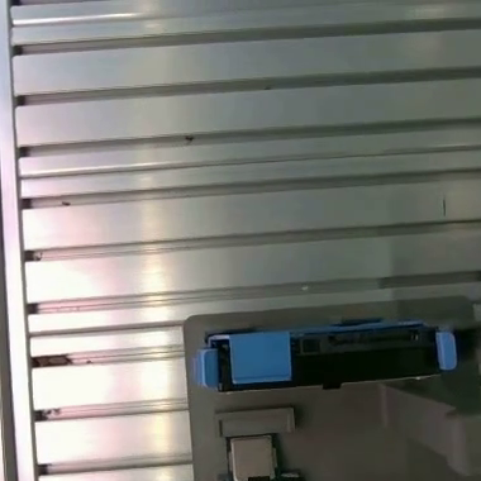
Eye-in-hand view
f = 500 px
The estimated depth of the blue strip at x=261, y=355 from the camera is 21.8 cm.
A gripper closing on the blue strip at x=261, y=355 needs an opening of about 2.6 cm.
